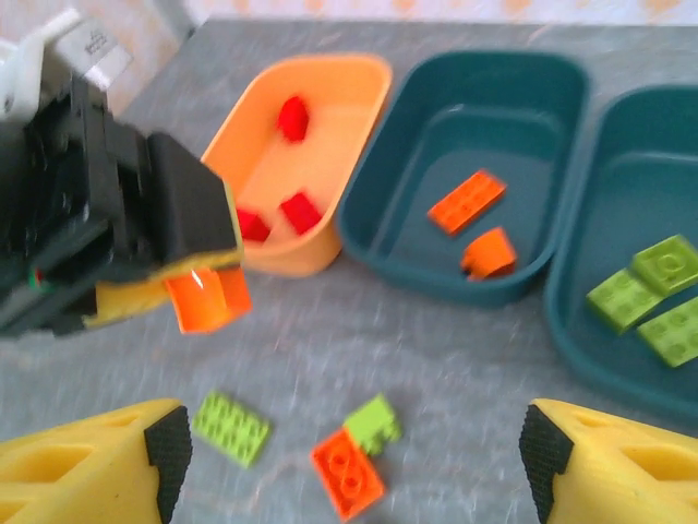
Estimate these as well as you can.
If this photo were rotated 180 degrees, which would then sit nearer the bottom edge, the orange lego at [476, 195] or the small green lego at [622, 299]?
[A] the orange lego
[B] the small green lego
[A]
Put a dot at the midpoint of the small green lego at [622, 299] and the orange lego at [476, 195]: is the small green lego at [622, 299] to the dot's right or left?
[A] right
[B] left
[A]
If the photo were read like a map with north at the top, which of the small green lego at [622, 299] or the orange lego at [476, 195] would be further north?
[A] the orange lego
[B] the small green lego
[A]
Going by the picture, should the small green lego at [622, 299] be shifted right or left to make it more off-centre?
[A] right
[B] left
[A]
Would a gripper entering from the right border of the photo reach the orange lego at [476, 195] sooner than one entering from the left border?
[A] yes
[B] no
[A]
